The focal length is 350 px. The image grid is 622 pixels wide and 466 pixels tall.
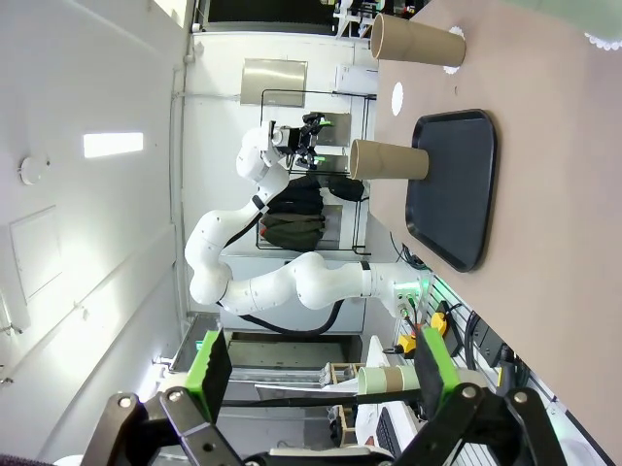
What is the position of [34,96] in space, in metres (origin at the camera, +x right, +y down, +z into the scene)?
(-1.648, -0.885, 1.470)

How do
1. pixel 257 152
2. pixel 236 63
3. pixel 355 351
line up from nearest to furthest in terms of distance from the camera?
pixel 257 152 → pixel 236 63 → pixel 355 351

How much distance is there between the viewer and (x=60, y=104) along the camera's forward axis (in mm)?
1747

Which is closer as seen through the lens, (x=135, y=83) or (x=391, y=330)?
(x=135, y=83)

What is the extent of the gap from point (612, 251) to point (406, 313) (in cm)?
81.5

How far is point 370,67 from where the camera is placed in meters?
3.945

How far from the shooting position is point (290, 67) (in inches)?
156.28

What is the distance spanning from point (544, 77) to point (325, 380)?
3.570m

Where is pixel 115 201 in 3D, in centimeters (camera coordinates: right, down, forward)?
(-169.3, -38.2, 267.0)

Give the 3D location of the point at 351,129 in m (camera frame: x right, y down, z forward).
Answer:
(0.473, -1.451, 4.206)

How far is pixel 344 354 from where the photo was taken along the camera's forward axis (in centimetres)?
545.8

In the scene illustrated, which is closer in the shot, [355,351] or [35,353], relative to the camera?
[35,353]

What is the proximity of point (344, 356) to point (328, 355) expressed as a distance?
25.1 cm

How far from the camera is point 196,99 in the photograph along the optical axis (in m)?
4.011

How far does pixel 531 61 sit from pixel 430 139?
345 millimetres

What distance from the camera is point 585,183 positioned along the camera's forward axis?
285 millimetres

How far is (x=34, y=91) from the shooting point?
145.8 centimetres

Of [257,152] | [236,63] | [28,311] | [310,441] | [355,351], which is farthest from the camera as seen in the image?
[355,351]

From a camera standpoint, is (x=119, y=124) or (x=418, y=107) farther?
(x=119, y=124)

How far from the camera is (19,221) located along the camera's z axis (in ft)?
4.871

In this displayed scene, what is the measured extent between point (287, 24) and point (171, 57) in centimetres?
151.2

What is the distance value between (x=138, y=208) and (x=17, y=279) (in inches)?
68.95

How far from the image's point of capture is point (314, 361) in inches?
212.71
